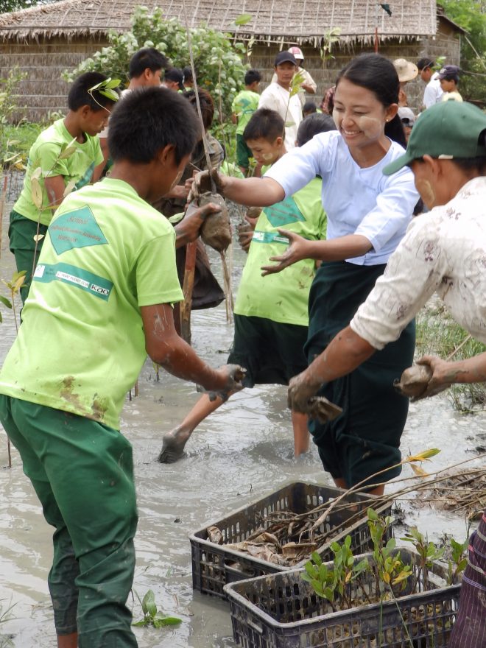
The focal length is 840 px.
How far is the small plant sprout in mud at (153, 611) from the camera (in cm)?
300.8
